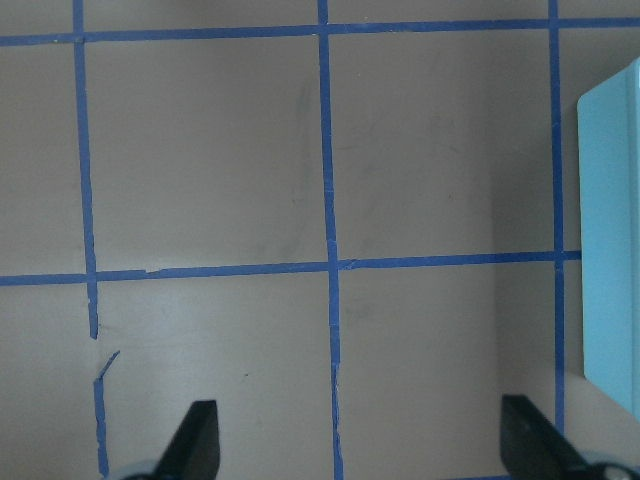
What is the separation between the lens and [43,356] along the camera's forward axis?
0.478 meters

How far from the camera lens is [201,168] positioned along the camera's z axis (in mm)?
472

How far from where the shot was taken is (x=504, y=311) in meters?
0.488

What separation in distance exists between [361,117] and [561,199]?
0.225m

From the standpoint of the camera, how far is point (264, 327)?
0.483 metres

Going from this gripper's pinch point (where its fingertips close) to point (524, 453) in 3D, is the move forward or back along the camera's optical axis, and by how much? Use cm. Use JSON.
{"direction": "back", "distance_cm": 3.2}

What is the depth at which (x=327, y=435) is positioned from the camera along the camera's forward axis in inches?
19.32

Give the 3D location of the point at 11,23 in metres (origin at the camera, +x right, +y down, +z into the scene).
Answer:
(-0.308, -0.215, 0.457)

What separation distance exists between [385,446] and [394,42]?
0.419 meters

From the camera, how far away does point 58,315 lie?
18.75 inches

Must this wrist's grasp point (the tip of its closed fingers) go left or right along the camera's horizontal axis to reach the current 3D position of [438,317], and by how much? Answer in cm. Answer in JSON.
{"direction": "right", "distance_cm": 11.0}

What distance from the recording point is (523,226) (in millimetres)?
484

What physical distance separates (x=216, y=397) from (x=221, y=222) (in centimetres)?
18.3

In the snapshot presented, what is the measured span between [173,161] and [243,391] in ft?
0.813

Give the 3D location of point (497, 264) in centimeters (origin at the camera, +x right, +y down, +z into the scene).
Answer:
(18.3, 2.5, 48.5)

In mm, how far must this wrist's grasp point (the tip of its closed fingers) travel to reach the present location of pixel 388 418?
361

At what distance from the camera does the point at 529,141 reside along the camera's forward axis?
0.479m

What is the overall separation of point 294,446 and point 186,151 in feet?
1.071

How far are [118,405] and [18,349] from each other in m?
0.117

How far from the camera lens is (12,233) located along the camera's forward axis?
470 millimetres

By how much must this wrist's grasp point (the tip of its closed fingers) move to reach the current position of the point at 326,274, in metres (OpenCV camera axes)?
(-0.007, -0.022, 0.321)

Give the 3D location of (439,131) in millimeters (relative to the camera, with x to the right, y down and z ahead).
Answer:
(120, -111, 476)
